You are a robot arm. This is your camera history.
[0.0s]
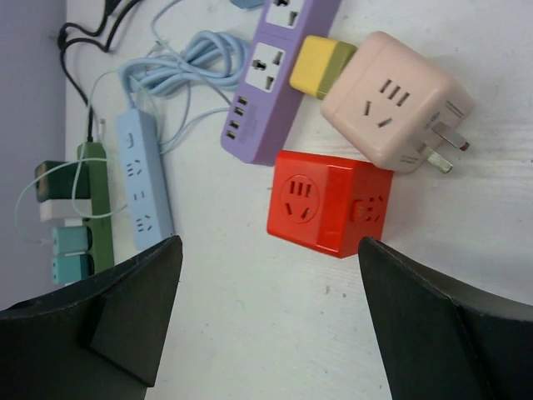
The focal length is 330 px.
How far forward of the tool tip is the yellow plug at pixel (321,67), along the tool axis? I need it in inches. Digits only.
5.6
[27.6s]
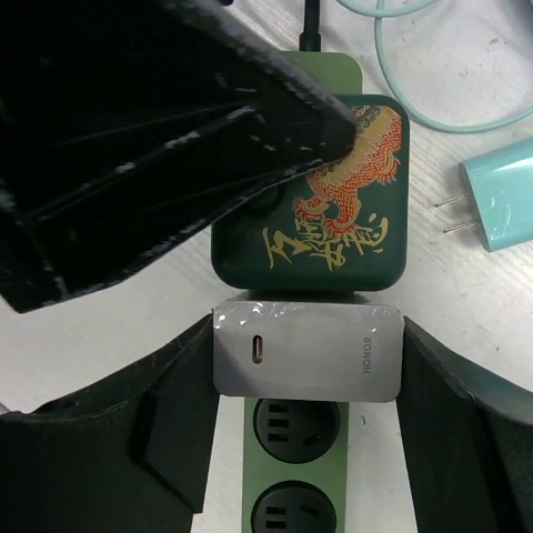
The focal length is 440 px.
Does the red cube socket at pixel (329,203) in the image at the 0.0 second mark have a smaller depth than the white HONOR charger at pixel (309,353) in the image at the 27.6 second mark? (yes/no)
no
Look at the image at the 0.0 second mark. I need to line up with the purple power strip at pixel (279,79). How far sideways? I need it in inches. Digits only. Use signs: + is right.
0.2
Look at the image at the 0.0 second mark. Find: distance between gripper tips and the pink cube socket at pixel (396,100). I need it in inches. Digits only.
3.9
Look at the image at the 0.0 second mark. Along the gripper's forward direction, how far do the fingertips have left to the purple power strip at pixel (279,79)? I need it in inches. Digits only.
6.1
